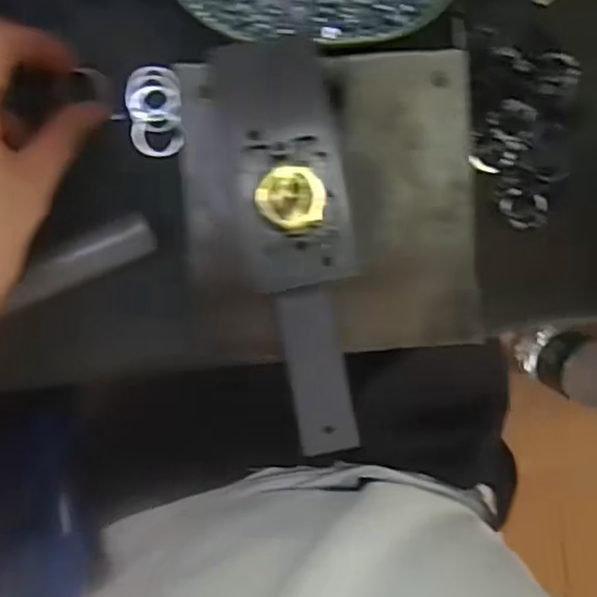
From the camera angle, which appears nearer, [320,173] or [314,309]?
[320,173]

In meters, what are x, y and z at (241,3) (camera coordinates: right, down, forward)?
(-0.029, -0.150, 0.331)

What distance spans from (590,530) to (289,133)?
3.881 ft

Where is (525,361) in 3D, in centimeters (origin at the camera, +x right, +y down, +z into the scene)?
(38.2, 10.6, 110.9)

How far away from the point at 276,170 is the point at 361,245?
72 mm

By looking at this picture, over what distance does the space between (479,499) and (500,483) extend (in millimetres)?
21

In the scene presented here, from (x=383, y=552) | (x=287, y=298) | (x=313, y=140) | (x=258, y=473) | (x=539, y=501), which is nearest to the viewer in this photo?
(x=313, y=140)

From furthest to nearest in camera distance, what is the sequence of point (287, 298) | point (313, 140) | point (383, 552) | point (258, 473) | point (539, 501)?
point (539, 501) → point (258, 473) → point (383, 552) → point (287, 298) → point (313, 140)

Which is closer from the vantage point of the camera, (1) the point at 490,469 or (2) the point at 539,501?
(1) the point at 490,469

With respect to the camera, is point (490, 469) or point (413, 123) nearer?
point (413, 123)

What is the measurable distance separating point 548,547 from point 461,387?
0.959 metres

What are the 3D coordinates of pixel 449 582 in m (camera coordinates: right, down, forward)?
(0.080, 0.151, 0.349)

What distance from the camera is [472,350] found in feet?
1.658

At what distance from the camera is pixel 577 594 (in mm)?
1241

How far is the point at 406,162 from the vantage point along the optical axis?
332 millimetres

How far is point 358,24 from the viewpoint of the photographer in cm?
33.3

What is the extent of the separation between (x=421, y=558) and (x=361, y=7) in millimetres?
295

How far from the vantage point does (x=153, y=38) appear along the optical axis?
343mm

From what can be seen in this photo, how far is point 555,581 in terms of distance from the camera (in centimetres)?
127.7

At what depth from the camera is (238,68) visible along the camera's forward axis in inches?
10.62

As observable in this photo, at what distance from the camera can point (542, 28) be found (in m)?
0.353

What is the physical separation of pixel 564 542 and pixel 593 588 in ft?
0.292

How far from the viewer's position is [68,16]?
331mm
